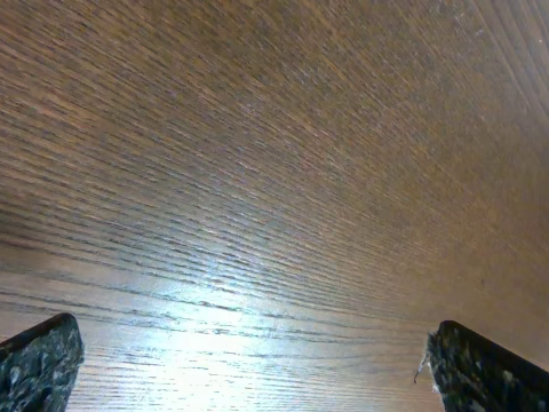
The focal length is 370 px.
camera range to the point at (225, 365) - 15.5 centimetres
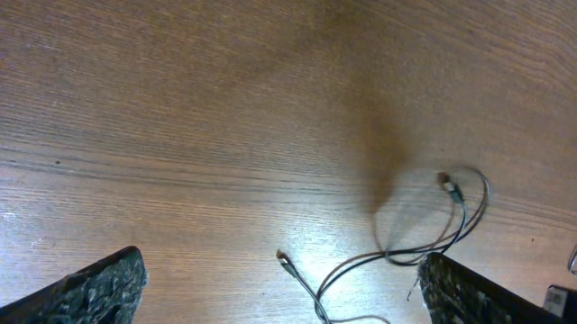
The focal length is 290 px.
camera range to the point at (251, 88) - 21.5 centimetres
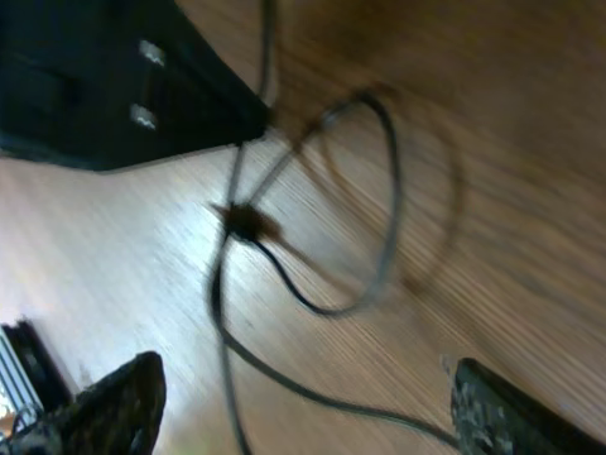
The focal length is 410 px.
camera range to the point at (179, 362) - 25.7 centimetres
